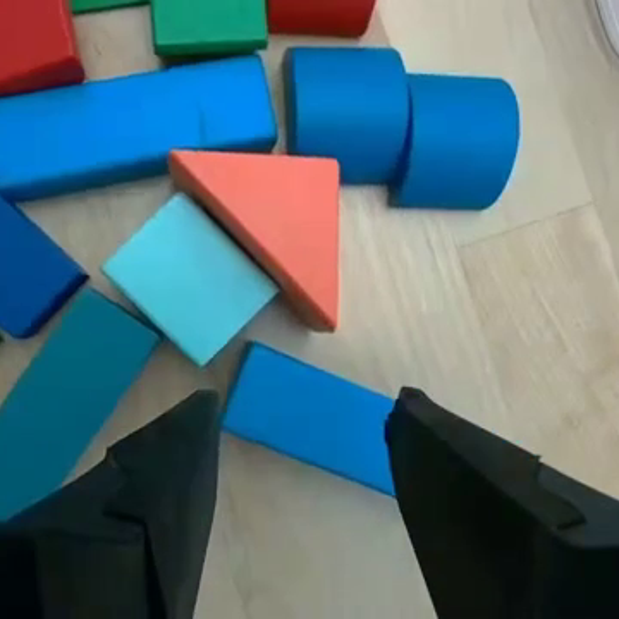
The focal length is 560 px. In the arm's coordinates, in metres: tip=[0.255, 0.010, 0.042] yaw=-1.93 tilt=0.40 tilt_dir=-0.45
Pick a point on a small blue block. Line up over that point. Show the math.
Small blue block: at (305, 415)
Spot straight below the gripper: (291, 388)
Error right in the image ≈ 0.004 m
Error up in the image ≈ -0.007 m
Image right, in the arm's axes = (cos(yaw), sin(yaw)) = (cos(-1.93), sin(-1.93)) = (-0.352, -0.936)
Image up, in the arm's axes = (-sin(yaw), cos(yaw)) = (0.936, -0.352)
Move = error right × image right + error up × image up = 0.004 × (-0.352, -0.936) + (-0.007) × (0.936, -0.352) = (-0.008, -0.001) m
Target = tip + move = (0.255, 0.010) + (-0.008, -0.001) = (0.247, 0.009) m
Length of the move = √((-0.008)² + (-0.001)²) = 0.008 m
Lined up already (within 0.02 m)? 0.008 < 0.02, so yes
